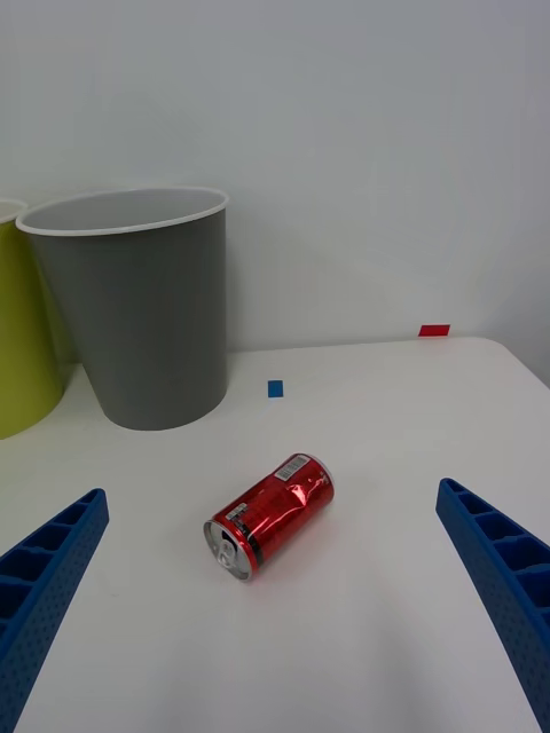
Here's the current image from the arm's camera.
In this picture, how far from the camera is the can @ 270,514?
33.9 cm
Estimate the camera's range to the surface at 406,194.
55.6 cm
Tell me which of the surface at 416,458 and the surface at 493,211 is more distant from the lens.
the surface at 493,211
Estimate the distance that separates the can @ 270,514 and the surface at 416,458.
18.4 cm
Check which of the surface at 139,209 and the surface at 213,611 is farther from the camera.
the surface at 139,209
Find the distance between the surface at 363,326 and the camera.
65.2 cm
